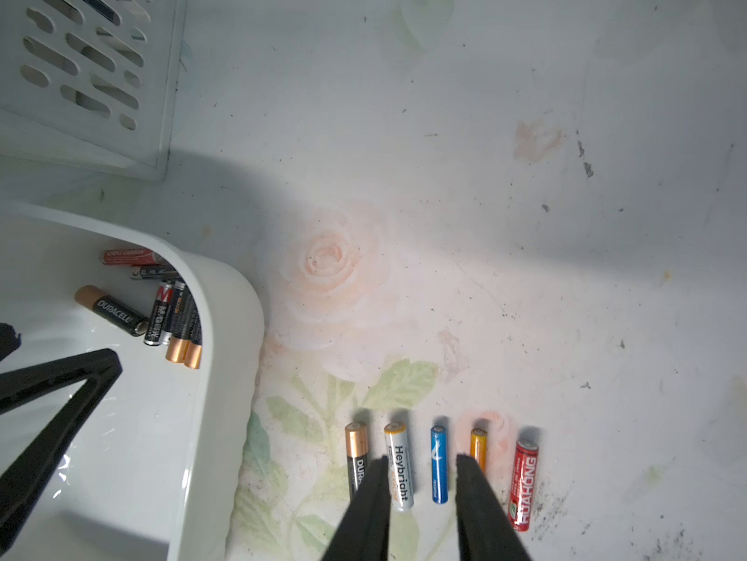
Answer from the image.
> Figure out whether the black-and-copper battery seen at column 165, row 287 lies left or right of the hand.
Left.
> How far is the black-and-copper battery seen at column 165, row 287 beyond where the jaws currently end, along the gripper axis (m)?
0.13 meters.
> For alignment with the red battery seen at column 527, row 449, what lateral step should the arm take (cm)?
7 centimeters to the right.
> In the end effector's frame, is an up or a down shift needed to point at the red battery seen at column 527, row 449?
Down.
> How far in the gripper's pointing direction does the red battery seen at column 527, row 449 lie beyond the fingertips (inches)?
3 inches.
